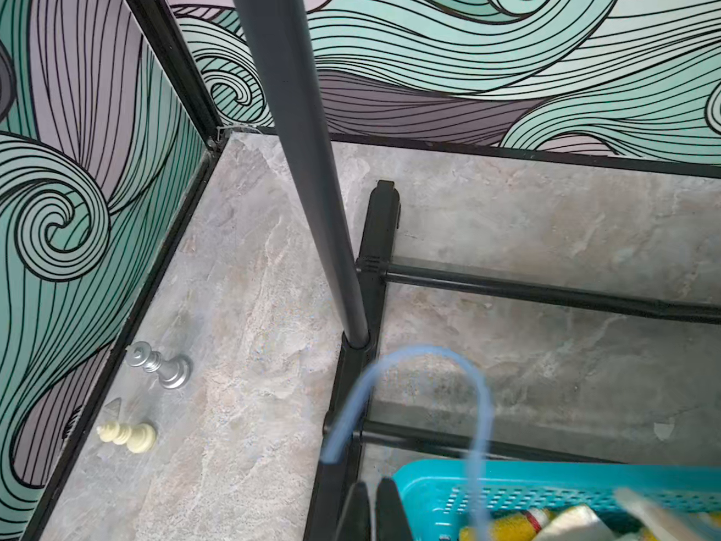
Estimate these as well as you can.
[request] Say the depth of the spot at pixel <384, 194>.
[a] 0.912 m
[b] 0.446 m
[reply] [b] 0.446 m
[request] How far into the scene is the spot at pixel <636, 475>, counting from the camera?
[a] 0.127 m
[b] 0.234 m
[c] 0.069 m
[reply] [b] 0.234 m
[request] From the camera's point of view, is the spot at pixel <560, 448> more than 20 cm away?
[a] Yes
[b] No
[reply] [a] Yes
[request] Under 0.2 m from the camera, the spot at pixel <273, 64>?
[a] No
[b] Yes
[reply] [b] Yes
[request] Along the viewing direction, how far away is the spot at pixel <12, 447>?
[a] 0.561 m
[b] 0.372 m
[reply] [b] 0.372 m
